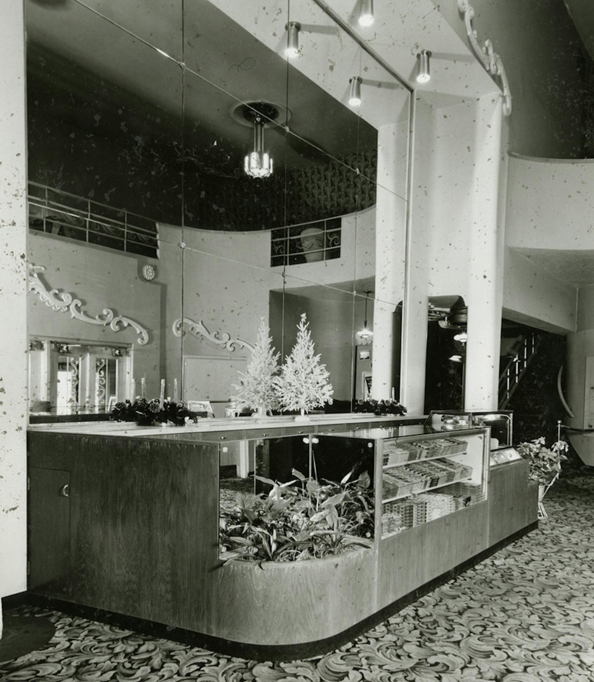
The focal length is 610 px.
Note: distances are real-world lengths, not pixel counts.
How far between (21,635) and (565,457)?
6093 millimetres

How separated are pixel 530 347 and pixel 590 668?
1067 centimetres

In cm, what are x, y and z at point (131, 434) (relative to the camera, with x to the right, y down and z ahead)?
(-122, 69, 444)

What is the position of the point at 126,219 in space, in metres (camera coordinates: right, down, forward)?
(-1.38, -0.99, 4.91)

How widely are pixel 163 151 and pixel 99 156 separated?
66cm

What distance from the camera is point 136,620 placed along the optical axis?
11.8 ft

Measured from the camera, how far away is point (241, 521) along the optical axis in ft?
11.9

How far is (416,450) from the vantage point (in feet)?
14.5

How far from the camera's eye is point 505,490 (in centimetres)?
574

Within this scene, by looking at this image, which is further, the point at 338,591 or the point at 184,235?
the point at 184,235

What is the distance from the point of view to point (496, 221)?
8.51 meters

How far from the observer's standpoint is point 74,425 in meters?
4.47

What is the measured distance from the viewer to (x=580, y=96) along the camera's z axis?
14438 mm

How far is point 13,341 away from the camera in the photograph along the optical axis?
4090 millimetres

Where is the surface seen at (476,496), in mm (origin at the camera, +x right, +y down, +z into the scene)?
(1550, 1342, 5234)

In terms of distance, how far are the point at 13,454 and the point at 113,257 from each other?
1.66 m

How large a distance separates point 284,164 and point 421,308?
130 inches

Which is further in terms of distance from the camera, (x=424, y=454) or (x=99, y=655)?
(x=424, y=454)

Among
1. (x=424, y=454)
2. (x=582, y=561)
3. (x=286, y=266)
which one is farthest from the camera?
(x=286, y=266)

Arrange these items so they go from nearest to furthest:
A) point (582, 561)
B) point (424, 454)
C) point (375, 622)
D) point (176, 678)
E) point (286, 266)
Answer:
point (176, 678) < point (375, 622) < point (424, 454) < point (582, 561) < point (286, 266)

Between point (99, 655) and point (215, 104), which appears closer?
point (99, 655)

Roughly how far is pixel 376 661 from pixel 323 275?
15.5 feet

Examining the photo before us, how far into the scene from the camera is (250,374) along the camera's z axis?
610 centimetres
